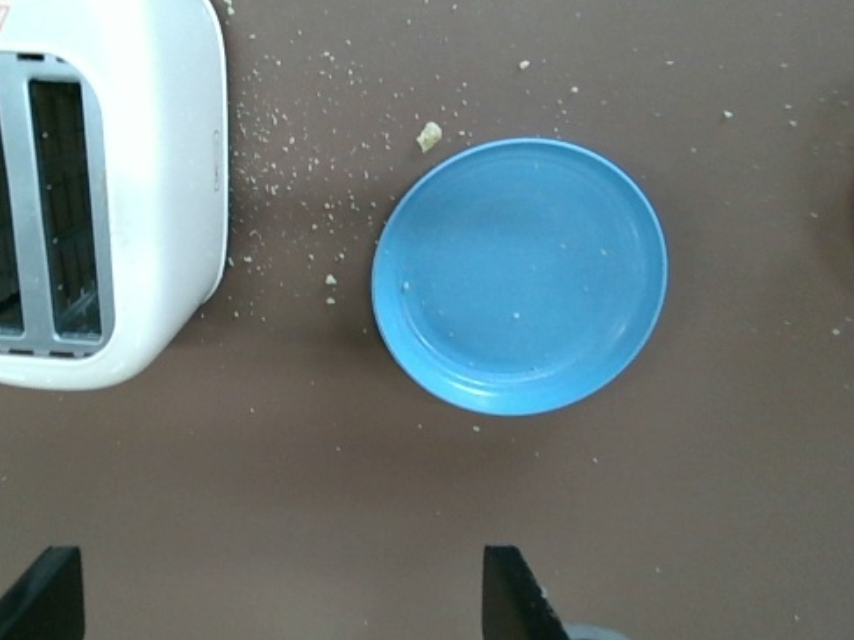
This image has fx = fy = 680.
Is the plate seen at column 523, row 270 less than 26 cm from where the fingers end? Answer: No
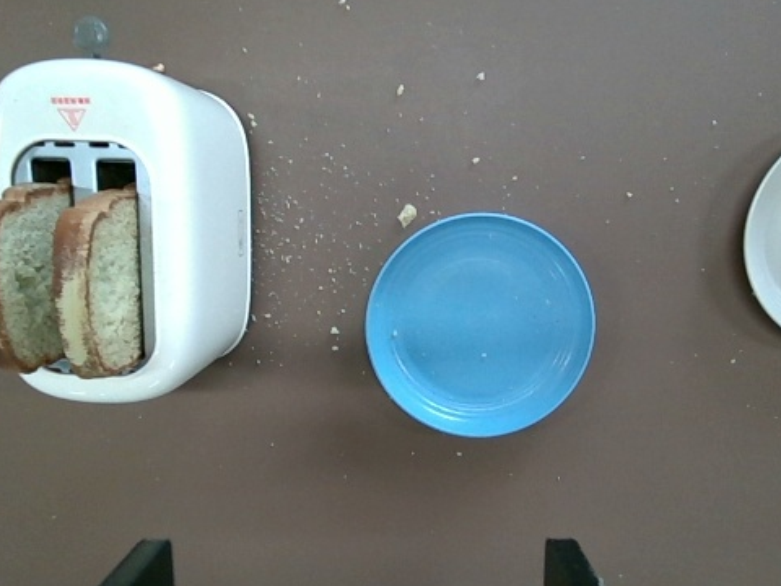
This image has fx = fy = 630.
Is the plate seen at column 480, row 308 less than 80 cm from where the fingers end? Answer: Yes
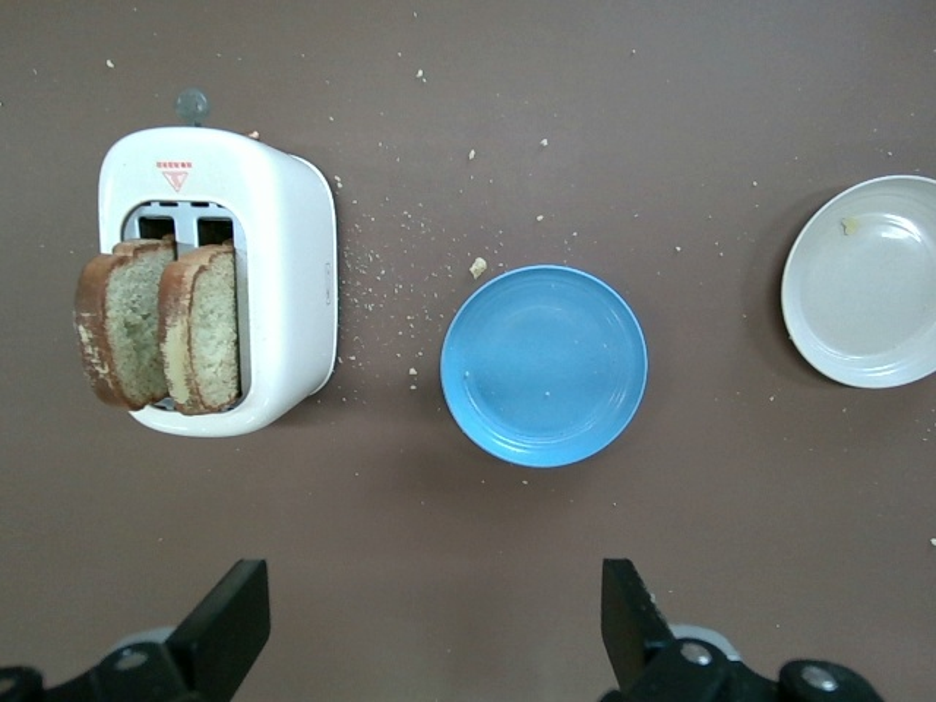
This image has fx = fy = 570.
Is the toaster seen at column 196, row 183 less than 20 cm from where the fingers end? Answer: No
